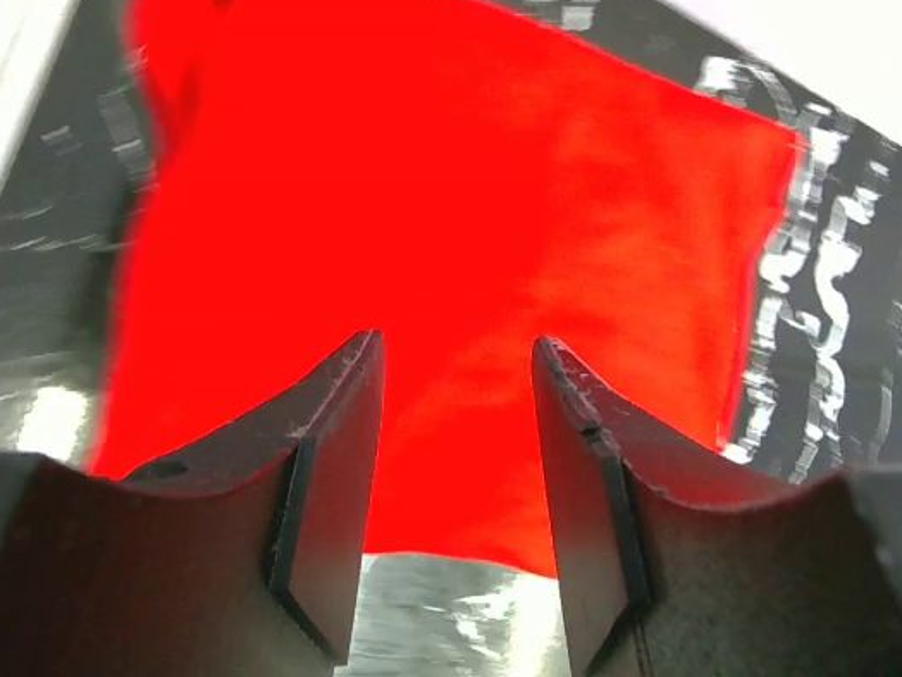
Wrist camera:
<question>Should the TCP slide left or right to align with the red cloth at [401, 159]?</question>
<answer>left</answer>
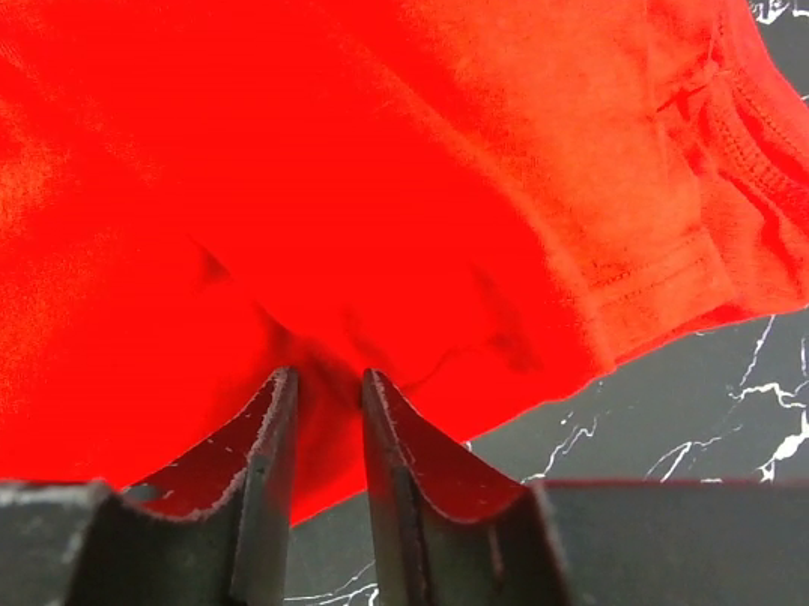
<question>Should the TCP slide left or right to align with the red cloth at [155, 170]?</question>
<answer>left</answer>
